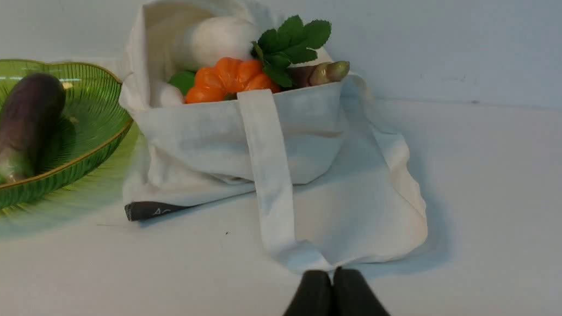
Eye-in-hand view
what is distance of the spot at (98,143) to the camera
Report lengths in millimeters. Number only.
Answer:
454
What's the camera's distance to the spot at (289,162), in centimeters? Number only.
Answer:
41.0
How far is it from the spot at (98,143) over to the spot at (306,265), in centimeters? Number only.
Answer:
23.3
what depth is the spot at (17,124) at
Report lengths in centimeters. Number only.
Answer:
41.0
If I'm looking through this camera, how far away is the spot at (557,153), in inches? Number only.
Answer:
19.1
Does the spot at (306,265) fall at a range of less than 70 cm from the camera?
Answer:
Yep
